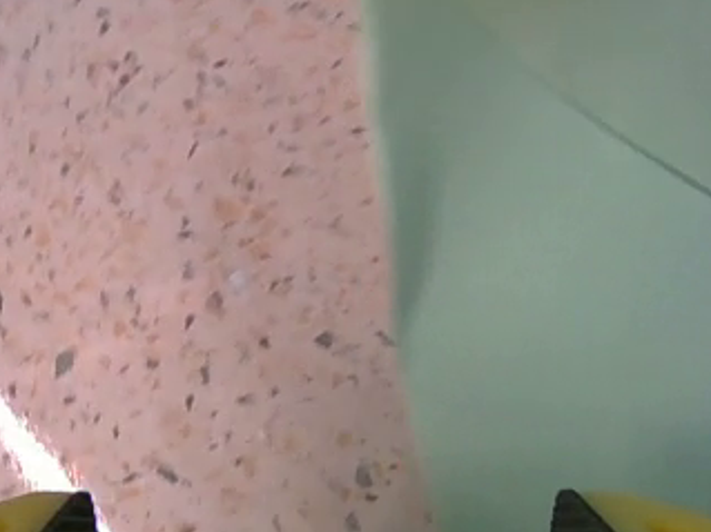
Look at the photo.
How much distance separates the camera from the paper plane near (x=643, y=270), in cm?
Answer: 14.4
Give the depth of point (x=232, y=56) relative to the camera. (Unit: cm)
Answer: 16.6
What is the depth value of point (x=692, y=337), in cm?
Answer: 14.1
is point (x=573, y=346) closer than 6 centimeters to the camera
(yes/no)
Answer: No.
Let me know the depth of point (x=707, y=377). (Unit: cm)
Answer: 13.9
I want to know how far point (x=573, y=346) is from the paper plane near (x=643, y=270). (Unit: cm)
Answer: 1.7
